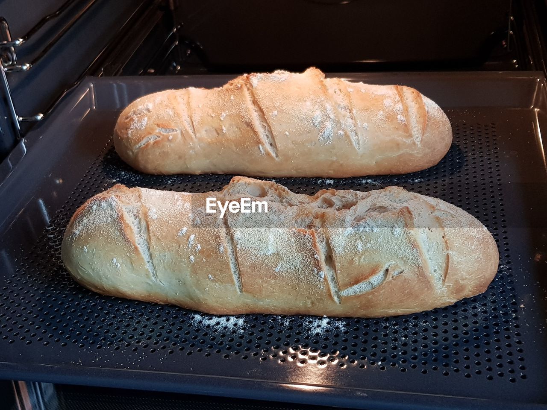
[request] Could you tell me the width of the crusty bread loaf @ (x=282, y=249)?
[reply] About 3.7 inches.
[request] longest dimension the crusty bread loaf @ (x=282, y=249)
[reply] About 12.8 inches.
